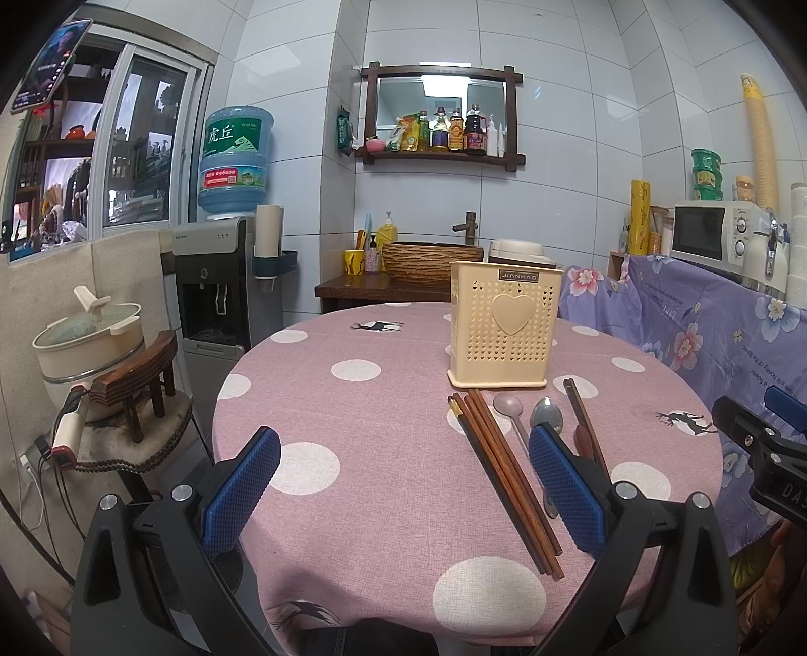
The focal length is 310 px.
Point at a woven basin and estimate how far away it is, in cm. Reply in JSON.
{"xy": [421, 263], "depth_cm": 100.7}
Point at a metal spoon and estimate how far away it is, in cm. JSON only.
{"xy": [505, 401], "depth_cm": 33.8}
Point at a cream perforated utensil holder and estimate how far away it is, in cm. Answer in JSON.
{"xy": [503, 306], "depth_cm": 35.8}
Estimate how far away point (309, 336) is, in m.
0.565
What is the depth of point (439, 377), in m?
0.425
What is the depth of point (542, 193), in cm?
123.2
